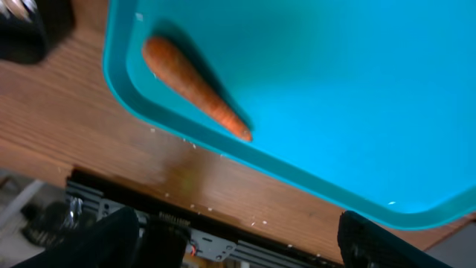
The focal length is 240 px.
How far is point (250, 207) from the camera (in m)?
0.336
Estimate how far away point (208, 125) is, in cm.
25.2
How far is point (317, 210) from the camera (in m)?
0.325
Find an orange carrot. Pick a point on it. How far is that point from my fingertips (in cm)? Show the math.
Where the fingertips would meet: at (236, 220), depth ≈ 9.5 cm
Orange carrot: at (169, 64), depth ≈ 18.6 cm
Ahead = object depth − fingertip depth = 18.6 − 9.5 = 9.1 cm
Right of the fingertips ≈ -5.3 cm
Down from the fingertips ≈ -8.8 cm
Total distance = √(ahead² + right² + down²) = √(9.1² + (-5.3)² + (-8.8)²) = 13.7 cm
